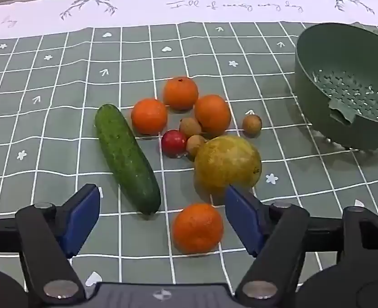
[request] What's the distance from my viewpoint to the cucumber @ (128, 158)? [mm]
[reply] 338 mm
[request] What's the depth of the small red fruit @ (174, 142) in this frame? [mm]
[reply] 373 mm
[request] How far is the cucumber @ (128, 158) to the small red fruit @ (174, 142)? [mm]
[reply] 60 mm
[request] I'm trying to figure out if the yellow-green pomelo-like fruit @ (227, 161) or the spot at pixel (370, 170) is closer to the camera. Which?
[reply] the yellow-green pomelo-like fruit @ (227, 161)
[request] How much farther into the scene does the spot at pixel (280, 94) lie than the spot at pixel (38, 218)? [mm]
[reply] 367 mm
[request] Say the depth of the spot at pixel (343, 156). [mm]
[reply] 392 mm
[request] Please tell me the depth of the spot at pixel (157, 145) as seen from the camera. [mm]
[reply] 394 mm
